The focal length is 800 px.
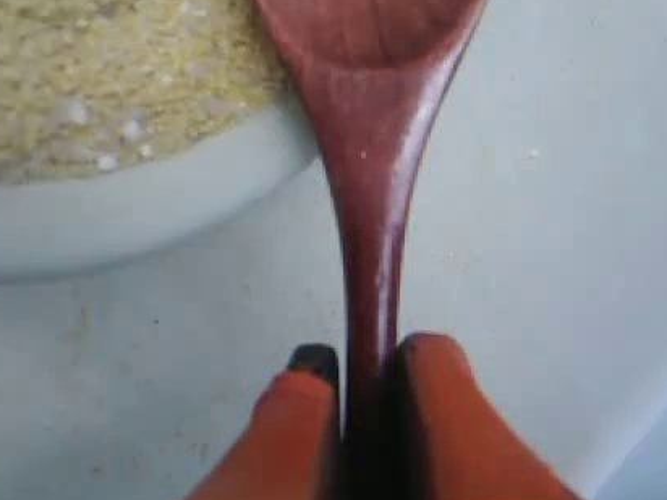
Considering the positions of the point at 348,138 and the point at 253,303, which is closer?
the point at 348,138

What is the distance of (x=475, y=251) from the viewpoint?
12.39 inches

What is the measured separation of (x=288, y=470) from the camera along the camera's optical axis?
0.08 m

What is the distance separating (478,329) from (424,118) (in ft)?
0.83

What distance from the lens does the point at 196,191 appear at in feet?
0.43

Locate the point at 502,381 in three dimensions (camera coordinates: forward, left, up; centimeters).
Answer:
(40.1, -8.4, -6.5)

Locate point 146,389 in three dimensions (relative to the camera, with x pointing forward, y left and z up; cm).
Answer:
(23.0, 5.2, -3.9)

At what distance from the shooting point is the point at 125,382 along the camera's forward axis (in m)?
0.22

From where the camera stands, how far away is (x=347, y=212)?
0.363ft

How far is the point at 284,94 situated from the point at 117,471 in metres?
0.15

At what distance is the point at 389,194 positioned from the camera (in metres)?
0.11

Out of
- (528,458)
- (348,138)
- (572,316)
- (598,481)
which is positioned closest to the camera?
(528,458)

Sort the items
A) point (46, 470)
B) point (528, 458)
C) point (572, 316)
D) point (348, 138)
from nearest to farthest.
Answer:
point (528, 458), point (348, 138), point (46, 470), point (572, 316)

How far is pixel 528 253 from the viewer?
0.35 m

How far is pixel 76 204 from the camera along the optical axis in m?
0.12

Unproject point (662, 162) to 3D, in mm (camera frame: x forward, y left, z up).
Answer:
(392, -165, 44)

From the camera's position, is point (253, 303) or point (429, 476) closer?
point (429, 476)

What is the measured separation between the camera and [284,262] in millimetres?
241

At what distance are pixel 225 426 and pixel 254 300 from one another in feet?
0.16

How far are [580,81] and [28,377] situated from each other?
21.7 cm

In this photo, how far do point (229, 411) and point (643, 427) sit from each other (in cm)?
47.4

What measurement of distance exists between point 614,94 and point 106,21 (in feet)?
0.84

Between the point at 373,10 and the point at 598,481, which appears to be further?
the point at 598,481
